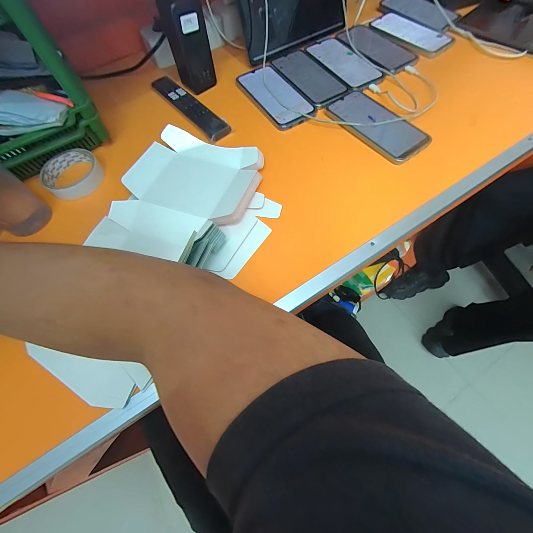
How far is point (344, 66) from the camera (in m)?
0.51
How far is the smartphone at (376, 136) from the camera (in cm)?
42.5
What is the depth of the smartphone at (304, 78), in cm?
48.8
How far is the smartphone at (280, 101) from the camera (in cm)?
47.2
